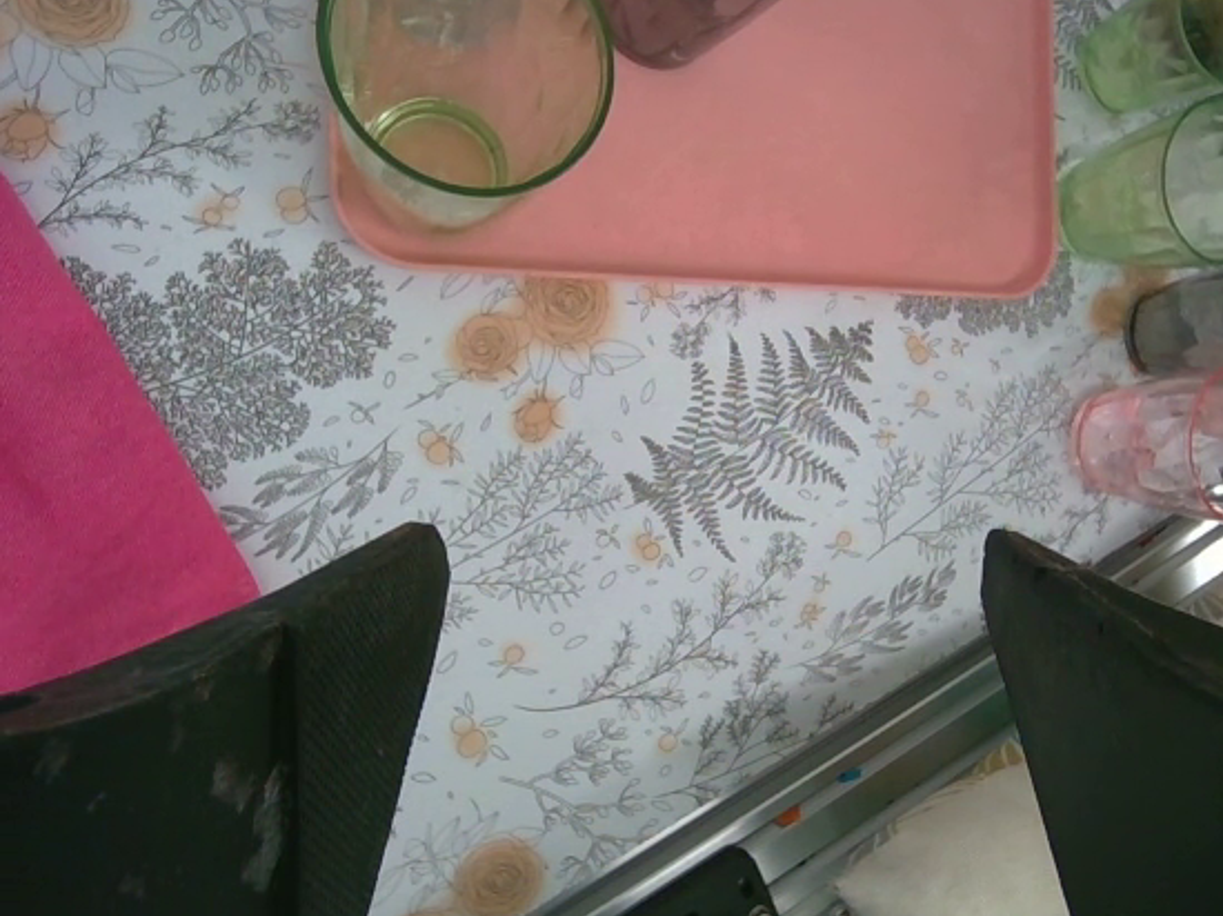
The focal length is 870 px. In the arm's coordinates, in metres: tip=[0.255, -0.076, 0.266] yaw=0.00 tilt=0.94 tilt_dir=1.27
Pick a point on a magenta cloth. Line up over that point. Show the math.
Magenta cloth: pixel (121, 556)
Going straight down, the gripper lands at: (505, 485)
Offset right in the picture ≈ -0.144 m
Offset up in the picture ≈ -0.022 m
Picture right, in the arm's axes = (cos(yaw), sin(yaw)) = (cos(0.00), sin(0.00)) = (1.000, 0.000)
Picture up, in the arm's axes = (-sin(yaw), cos(yaw)) = (0.000, 1.000)
Move = offset right × picture right + offset up × picture up = -0.144 × (1.000, 0.000) + (-0.022) × (0.000, 1.000) = (-0.144, -0.022) m
Target = tip + move = (0.255, -0.076) + (-0.144, -0.022) = (0.111, -0.098) m
Distance to move = √((-0.144)² + (-0.022)²) = 0.146 m
Already lined up (within 0.02 m)? 0.146 ≥ 0.02, so no
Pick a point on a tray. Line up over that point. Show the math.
Tray: pixel (861, 143)
Going straight down, the gripper lands at: (505, 485)
Offset right in the picture ≈ 0.184 m
Offset up in the picture ≈ 0.177 m
Picture right, in the arm's axes = (cos(yaw), sin(yaw)) = (cos(0.00), sin(0.00)) = (1.000, 0.000)
Picture up, in the arm's axes = (-sin(yaw), cos(yaw)) = (0.000, 1.000)
Move = offset right × picture right + offset up × picture up = 0.184 × (1.000, 0.000) + 0.177 × (0.000, 1.000) = (0.184, 0.177) m
Target = tip + move = (0.255, -0.076) + (0.184, 0.177) = (0.439, 0.101) m
Distance to move = √(0.184² + 0.177²) = 0.255 m
Already lined up (within 0.02 m)? 0.255 ≥ 0.02, so no
